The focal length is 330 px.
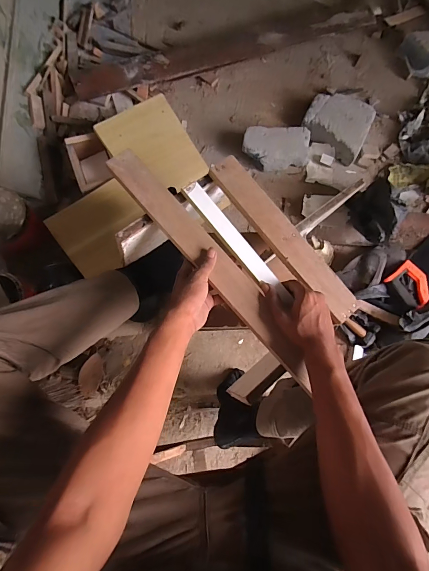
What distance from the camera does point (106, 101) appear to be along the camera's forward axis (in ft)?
3.55

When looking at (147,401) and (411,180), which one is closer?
(147,401)

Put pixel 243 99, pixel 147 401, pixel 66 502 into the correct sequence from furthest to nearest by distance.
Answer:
pixel 243 99, pixel 147 401, pixel 66 502

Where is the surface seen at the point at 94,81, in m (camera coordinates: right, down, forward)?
(-0.387, -0.656, 1.055)

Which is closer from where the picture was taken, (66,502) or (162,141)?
(66,502)

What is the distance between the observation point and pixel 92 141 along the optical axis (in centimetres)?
95.7

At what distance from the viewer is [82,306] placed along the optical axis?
21.55 inches

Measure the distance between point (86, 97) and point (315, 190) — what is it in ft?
2.59

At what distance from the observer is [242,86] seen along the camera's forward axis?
1.12 m

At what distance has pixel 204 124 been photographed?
1.10 m

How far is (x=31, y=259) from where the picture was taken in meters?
0.97

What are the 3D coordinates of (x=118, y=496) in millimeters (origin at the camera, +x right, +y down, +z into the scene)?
(-93, 205, 319)

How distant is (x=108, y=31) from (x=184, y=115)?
1.438 ft

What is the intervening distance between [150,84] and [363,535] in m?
1.25

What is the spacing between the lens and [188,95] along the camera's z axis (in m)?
1.12

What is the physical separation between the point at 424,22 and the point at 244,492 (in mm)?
1600

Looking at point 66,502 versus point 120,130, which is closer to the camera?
point 66,502

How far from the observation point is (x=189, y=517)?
391mm

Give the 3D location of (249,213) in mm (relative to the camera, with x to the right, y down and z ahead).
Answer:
(60, -122, 559)

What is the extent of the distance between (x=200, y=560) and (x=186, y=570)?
16 millimetres

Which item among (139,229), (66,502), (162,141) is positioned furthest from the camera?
(162,141)

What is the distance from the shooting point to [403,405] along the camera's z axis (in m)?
0.46

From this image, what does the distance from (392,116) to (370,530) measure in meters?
1.19
